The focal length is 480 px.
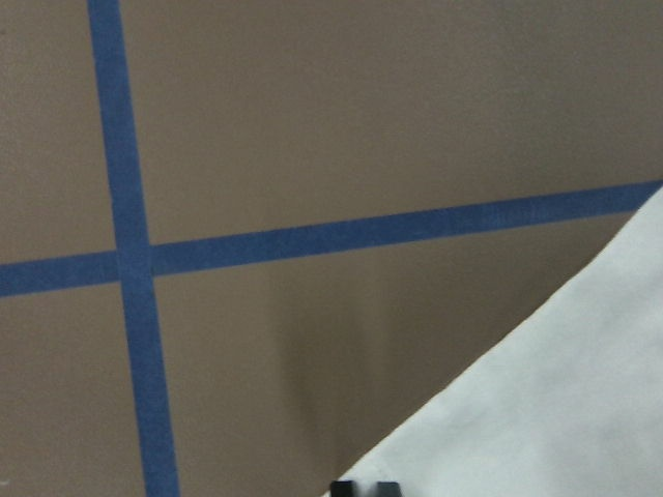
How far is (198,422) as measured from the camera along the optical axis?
0.483 ft

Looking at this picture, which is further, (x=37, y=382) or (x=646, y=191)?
(x=646, y=191)

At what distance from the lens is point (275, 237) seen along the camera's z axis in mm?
155

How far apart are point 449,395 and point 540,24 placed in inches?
5.27

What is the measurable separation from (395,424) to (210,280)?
0.245ft

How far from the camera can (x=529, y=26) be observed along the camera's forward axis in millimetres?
171

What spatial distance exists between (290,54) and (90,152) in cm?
7.1

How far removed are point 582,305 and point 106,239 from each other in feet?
0.513

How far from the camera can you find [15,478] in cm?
14.0

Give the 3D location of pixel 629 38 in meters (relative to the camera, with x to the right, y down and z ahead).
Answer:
(0.109, -0.078, 0.176)

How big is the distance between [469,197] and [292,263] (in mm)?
64

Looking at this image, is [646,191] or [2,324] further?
[646,191]

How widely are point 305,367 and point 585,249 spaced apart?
10.5 cm

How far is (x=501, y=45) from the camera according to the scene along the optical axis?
0.169 m

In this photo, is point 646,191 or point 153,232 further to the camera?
point 646,191

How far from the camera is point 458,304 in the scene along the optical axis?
0.160 m

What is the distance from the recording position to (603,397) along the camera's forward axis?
160 millimetres

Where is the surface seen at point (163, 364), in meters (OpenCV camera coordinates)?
(-0.052, 0.035, 0.147)

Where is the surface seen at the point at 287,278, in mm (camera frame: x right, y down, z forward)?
(-14, 9, 154)

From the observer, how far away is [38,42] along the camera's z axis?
5.92 inches

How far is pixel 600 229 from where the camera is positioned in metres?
0.169
